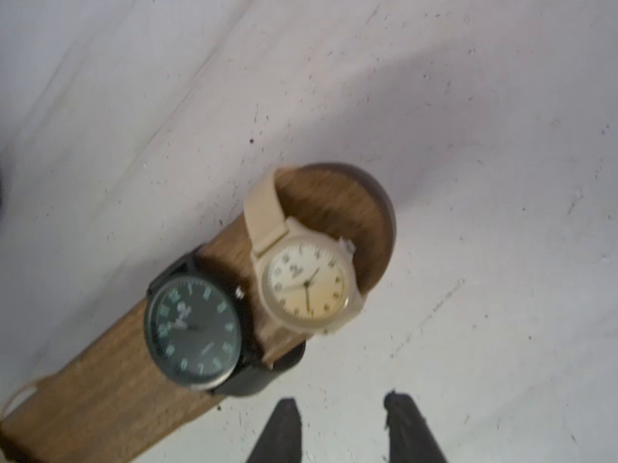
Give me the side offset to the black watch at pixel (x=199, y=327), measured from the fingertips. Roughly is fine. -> left 5 centimetres
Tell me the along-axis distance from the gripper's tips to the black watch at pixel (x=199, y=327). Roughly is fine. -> 4 centimetres
